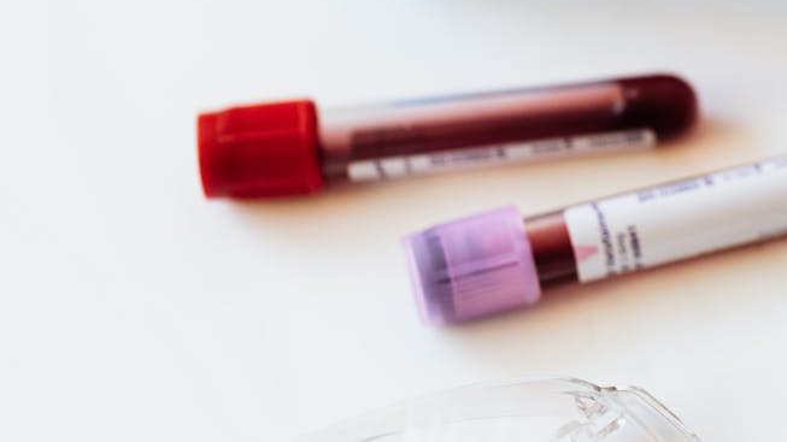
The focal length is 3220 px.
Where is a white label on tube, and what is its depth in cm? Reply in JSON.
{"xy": [500, 154], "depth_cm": 50.7}
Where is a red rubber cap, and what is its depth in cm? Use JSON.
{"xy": [259, 151], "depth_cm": 50.2}
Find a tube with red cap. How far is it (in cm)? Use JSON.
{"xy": [429, 135], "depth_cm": 50.6}
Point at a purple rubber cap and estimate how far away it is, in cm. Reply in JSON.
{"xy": [473, 267], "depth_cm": 48.9}
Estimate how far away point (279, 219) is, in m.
0.503
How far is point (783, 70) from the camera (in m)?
0.521
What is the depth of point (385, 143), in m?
0.505
